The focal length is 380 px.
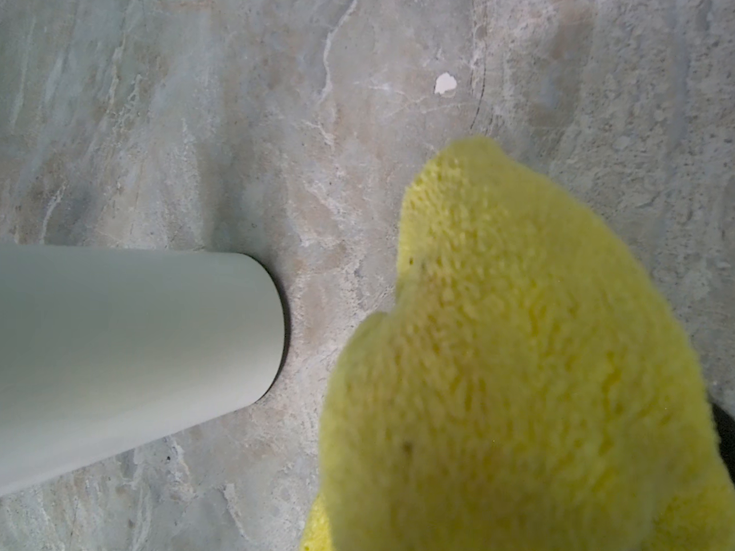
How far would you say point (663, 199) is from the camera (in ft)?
0.319

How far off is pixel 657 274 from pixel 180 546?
9.51 inches

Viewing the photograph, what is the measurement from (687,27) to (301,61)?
14.9 cm

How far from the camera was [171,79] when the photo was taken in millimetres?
226

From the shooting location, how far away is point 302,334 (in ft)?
0.572

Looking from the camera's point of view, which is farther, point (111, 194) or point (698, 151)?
point (111, 194)

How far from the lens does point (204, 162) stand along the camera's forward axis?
210 mm

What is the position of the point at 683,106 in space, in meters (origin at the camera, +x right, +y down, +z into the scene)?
(0.092, -0.046, 0.094)

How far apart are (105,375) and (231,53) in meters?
0.147

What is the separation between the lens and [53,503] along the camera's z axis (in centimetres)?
28.4

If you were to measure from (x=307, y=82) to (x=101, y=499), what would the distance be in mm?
241

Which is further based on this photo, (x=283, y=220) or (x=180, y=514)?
(x=180, y=514)

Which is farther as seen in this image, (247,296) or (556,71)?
(247,296)

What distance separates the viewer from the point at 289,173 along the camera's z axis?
0.179 meters

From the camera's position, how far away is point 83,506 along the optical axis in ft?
0.874

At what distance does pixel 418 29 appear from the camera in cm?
14.2

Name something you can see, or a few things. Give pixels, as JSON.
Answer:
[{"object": "cloth", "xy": [511, 371]}]

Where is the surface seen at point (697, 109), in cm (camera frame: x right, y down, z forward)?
(9.5, -4.5, 9.2)
